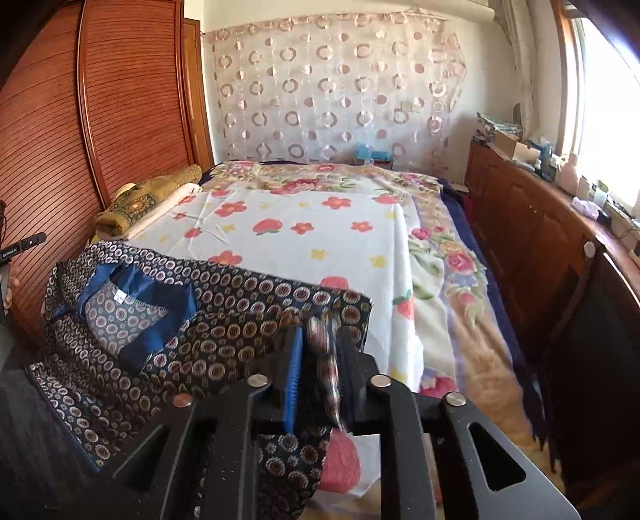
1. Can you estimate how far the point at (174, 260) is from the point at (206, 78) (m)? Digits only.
2.429
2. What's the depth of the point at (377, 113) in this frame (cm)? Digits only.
168.2
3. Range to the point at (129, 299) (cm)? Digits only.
24.3
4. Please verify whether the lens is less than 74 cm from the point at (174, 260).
yes
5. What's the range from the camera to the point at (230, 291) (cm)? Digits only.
25.3
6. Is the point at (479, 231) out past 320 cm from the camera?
no
